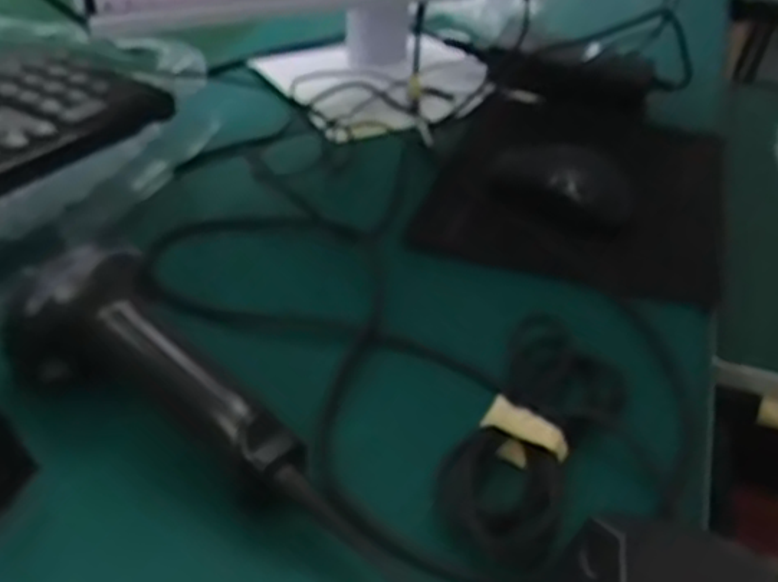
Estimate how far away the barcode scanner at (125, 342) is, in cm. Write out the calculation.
Edges: (6, 322), (306, 455)
Physical size ≈ 14.7 cm
Size in pixels = sqrt((306 - 6)^2 + (455 - 322)^2) = 328 px
Focal length ≈ 890 px
Distance = focal length * physical size / size in pixels = 890 * 14.7 / 328 = 39.9 cm
